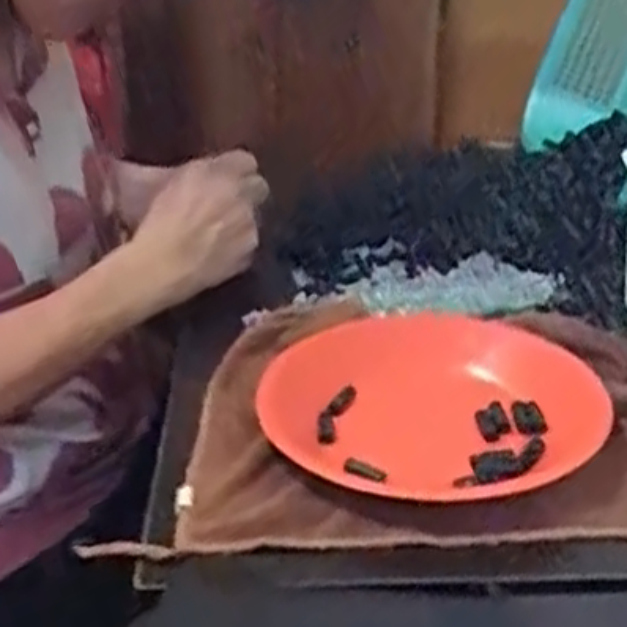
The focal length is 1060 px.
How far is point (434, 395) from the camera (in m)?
0.617
